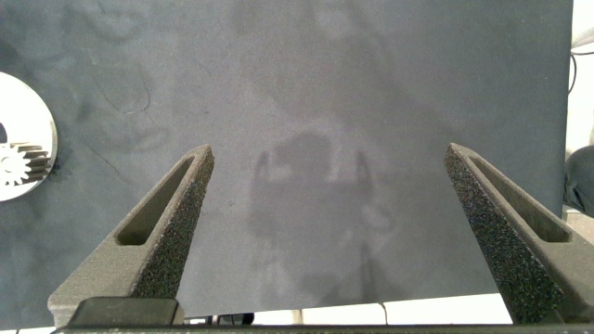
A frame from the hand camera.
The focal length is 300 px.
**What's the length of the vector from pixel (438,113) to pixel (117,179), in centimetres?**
36.0 centimetres

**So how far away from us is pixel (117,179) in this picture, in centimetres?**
32.7 centimetres

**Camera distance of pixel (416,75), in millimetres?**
326 millimetres

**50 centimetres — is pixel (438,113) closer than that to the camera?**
yes

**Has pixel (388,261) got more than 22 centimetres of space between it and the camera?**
yes

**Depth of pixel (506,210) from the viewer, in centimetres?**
8.7 centimetres

